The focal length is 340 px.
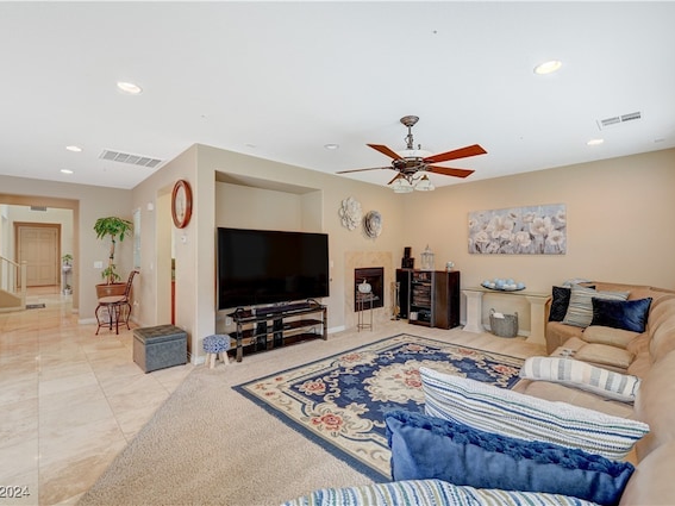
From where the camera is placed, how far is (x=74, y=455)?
2.26 meters

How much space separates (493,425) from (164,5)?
2.42m

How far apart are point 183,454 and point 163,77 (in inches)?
105

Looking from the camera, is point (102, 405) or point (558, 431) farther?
point (102, 405)

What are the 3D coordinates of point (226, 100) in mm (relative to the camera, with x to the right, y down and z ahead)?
(-941, -1302, 2889)

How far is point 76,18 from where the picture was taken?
1902mm

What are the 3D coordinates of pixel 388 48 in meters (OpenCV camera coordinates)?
(0.33, -1.31, 2.14)

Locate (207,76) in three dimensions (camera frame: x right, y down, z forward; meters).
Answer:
(-0.96, -1.30, 2.50)

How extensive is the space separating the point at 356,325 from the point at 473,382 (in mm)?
4909

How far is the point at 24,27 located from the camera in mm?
1983

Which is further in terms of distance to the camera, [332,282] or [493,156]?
[332,282]

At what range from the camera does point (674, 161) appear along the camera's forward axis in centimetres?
407

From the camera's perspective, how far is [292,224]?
5.81m

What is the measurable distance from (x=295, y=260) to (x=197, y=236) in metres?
1.41

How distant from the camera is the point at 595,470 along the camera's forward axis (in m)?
0.73

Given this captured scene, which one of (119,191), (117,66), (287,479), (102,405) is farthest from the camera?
(119,191)

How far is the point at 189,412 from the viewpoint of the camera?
2.82 metres

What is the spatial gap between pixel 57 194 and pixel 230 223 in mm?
3613

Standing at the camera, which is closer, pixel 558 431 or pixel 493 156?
pixel 558 431

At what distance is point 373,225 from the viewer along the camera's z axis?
614 centimetres

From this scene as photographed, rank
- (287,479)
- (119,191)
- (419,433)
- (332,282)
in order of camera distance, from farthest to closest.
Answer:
(119,191) → (332,282) → (287,479) → (419,433)

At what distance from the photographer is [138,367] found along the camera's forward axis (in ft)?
12.8

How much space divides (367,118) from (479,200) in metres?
3.48
